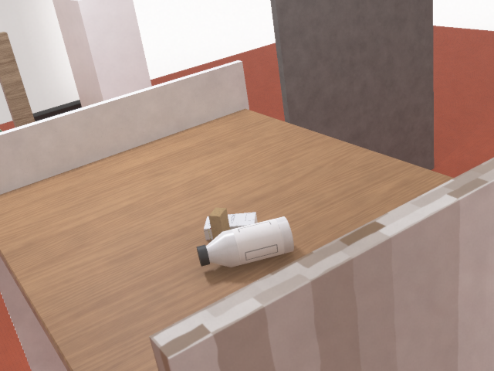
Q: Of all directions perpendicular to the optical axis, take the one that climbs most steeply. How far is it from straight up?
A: 25°
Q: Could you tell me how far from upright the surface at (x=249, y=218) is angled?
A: 90°
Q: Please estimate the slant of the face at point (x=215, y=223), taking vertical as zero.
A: 0°
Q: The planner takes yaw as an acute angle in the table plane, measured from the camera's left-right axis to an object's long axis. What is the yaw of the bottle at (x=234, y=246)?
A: 14°
